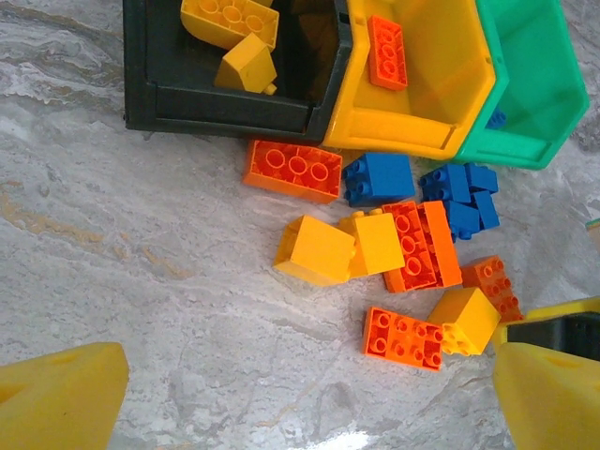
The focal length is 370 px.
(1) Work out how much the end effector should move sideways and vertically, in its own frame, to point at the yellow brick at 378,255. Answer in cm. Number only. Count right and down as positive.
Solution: 4.6, 5.1
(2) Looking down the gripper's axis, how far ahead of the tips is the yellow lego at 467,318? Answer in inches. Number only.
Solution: 5.6
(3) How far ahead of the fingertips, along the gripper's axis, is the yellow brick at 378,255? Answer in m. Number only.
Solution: 0.143
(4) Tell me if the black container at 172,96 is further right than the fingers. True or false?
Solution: false
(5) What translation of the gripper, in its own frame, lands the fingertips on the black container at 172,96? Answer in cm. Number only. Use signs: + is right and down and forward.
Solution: -7.4, -5.0, 13.7
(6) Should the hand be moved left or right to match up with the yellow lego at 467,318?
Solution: right
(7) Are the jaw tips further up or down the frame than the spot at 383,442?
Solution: up
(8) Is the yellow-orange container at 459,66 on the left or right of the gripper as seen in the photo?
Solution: right
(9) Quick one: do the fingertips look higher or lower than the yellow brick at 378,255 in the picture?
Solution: lower
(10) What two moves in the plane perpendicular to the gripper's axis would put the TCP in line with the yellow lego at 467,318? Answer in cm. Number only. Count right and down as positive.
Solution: 11.4, 10.2
